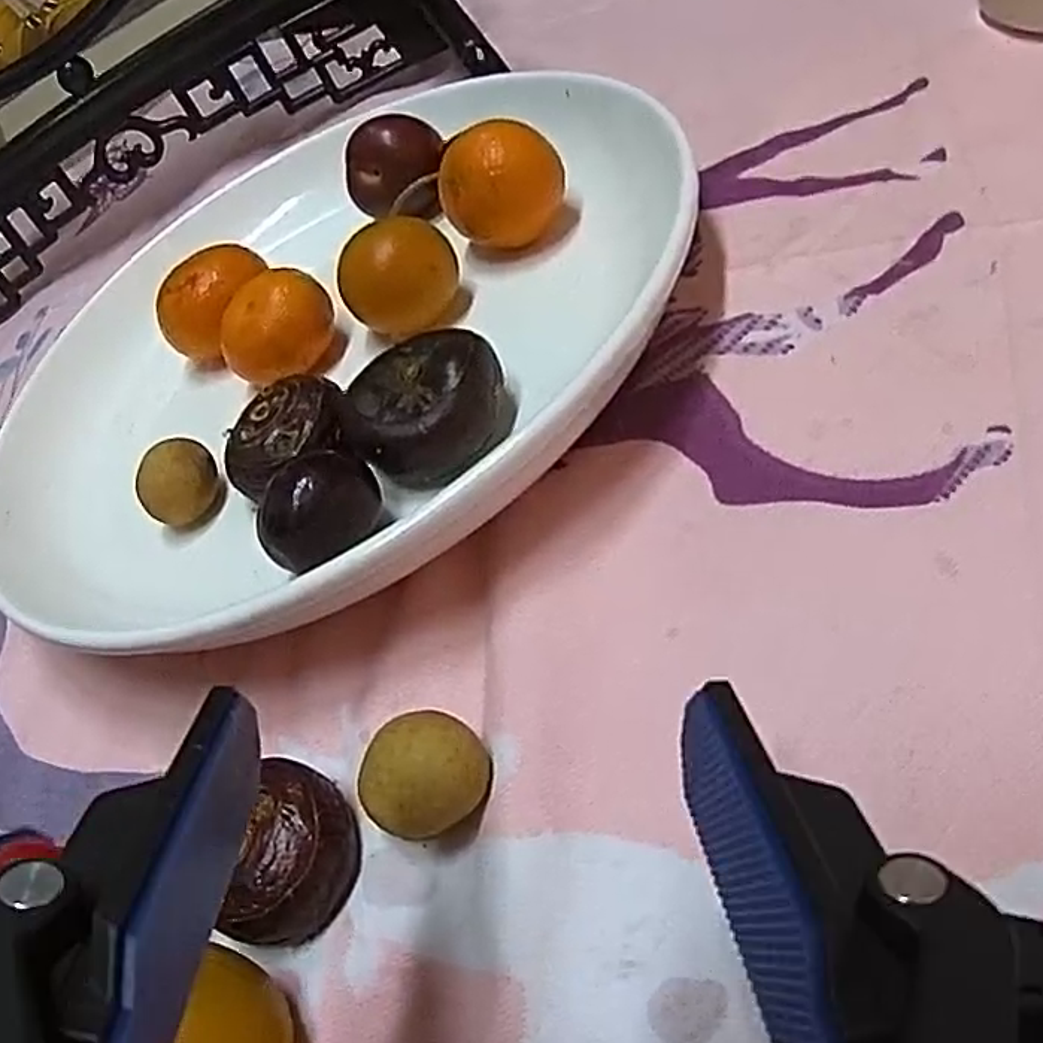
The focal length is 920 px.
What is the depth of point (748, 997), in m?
0.127
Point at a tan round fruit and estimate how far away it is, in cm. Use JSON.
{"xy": [427, 766], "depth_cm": 16.4}
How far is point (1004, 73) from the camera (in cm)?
25.6
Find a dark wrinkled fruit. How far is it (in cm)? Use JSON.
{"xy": [294, 875], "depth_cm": 16.3}
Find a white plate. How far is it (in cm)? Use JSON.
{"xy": [70, 557], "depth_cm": 27.2}
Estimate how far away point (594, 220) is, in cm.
27.9
